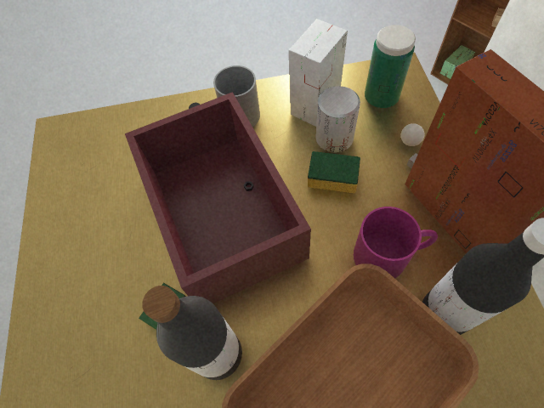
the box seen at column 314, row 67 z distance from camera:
698 mm.
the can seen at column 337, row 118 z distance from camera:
705 mm.
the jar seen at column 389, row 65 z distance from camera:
739 mm.
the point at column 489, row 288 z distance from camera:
453 mm.
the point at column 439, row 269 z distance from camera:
674 mm.
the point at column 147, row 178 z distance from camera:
649 mm.
